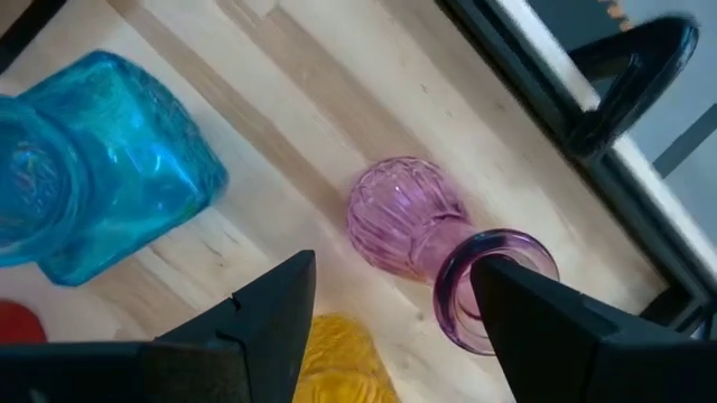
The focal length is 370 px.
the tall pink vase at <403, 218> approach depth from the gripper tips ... 8.9 centimetres.
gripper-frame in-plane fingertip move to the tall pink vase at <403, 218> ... Right by 1.0 centimetres, down by 2.4 centimetres.
